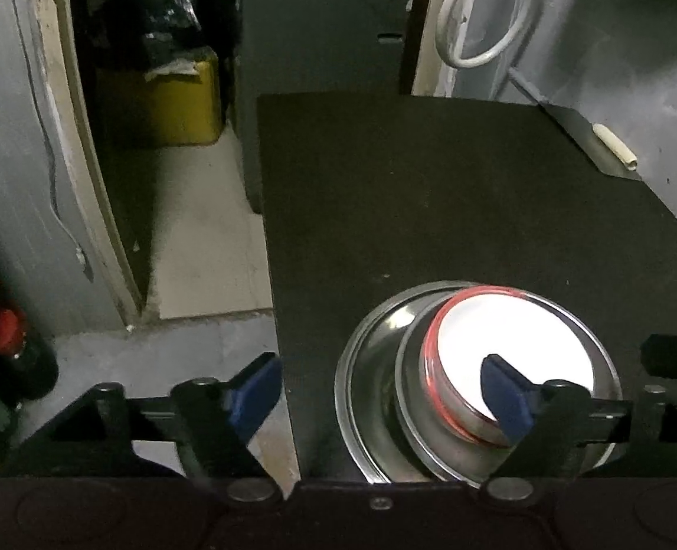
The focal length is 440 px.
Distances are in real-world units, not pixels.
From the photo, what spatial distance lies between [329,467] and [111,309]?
1045 millimetres

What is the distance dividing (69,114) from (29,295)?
542 millimetres

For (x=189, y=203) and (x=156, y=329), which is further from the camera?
(x=189, y=203)

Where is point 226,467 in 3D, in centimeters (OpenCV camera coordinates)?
(-1.9, 3.2, 6.8)

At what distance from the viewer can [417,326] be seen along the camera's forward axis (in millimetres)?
233

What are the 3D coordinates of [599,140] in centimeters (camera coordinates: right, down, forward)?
(36.6, -18.9, 52.5)

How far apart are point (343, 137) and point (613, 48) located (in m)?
0.424

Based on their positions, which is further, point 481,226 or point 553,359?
point 481,226

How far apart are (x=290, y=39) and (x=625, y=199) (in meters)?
0.912

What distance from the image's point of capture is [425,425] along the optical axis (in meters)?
0.200

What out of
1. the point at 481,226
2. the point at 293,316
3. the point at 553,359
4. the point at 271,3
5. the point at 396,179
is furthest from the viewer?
the point at 271,3

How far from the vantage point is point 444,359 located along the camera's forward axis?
0.636 ft

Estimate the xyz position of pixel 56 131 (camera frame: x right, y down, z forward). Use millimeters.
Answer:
(-553, -265, 694)

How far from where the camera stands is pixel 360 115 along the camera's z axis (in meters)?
0.493

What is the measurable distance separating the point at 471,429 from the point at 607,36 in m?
0.607

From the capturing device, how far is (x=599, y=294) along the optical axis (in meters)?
0.334

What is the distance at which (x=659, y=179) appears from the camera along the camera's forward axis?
1.488 ft

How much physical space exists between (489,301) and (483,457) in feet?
0.269

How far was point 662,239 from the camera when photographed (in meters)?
0.397

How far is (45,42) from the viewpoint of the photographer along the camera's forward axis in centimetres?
56.4

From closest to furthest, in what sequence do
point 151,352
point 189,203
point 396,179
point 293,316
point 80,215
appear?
1. point 293,316
2. point 396,179
3. point 80,215
4. point 151,352
5. point 189,203

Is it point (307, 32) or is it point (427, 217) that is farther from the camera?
point (307, 32)

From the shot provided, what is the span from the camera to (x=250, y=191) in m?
1.416
